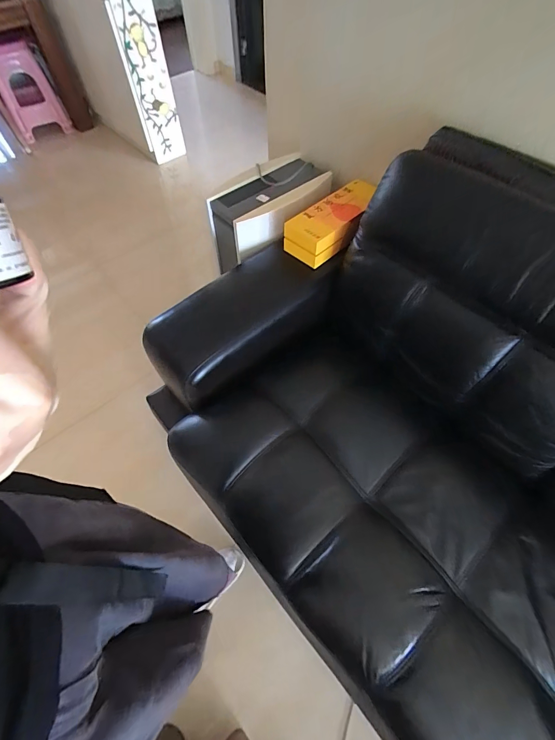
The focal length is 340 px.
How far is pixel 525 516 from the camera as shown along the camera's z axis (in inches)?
33.64

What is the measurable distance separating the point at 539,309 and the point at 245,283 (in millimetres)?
773

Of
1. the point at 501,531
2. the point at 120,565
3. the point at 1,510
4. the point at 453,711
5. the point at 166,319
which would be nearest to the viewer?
the point at 1,510

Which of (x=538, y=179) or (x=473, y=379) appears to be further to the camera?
(x=473, y=379)

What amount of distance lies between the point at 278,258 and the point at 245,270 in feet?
0.377

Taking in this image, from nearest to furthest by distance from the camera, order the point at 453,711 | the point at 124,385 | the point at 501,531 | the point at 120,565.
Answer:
the point at 120,565 → the point at 453,711 → the point at 501,531 → the point at 124,385

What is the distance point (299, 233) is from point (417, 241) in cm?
35.3

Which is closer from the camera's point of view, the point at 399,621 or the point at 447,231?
the point at 399,621

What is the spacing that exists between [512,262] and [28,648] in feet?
3.256

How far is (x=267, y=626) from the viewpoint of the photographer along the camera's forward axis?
3.849 feet

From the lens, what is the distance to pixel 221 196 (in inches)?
45.30

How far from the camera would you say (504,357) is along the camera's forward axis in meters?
0.807

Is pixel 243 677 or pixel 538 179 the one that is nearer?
pixel 538 179

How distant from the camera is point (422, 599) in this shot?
0.739m

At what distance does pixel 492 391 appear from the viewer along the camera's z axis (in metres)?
0.846

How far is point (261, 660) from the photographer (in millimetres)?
1121

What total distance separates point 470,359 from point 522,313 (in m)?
0.148

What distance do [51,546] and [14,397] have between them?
0.952 ft

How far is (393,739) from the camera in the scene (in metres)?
0.716

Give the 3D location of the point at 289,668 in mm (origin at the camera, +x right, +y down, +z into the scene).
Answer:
(39, 950, 1094)

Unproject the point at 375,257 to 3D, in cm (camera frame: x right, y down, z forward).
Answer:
(27.0, -31.0, 94.9)

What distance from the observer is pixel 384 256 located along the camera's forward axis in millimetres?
937

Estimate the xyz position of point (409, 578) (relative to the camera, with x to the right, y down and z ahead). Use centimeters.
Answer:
(29.3, 46.4, 76.2)
